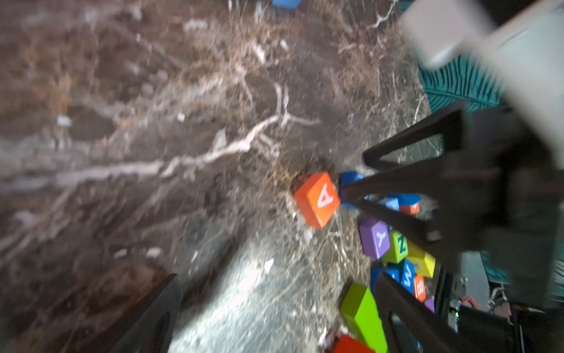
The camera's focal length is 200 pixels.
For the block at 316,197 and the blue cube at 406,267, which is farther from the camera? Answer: the blue cube
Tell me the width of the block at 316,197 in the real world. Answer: 32 millimeters
